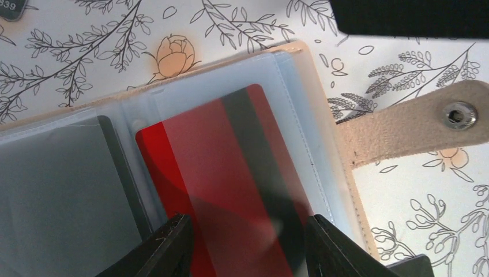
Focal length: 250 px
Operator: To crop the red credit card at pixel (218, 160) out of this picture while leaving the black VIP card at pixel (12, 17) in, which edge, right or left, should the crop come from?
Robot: right
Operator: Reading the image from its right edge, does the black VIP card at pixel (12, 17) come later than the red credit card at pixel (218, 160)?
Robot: yes
